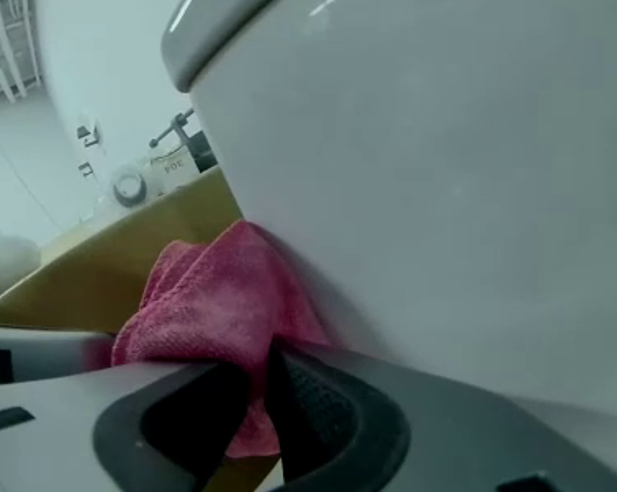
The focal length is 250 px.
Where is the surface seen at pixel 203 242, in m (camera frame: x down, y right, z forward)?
(-0.002, -0.094, 0.210)

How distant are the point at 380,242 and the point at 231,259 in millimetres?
64

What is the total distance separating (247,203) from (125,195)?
0.217 m

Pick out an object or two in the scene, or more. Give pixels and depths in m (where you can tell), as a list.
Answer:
- white toilet [524,161]
- pink cloth [207,303]: 0.095 m

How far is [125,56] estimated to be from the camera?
42.7 centimetres

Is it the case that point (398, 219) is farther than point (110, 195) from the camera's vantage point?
No

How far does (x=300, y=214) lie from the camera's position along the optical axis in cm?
8.6

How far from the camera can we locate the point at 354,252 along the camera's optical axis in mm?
81

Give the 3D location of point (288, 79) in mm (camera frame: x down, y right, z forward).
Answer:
(-43, -4, 56)

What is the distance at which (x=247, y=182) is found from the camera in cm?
9.3

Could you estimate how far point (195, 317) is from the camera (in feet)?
0.289

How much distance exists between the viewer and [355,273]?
87 mm

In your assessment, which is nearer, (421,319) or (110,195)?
(421,319)

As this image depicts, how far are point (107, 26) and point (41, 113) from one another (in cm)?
302.4

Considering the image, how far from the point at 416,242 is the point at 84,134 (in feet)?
5.427

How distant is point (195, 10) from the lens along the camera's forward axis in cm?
5.1

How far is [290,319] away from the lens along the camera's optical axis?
0.116 meters

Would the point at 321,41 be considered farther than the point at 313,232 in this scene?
No
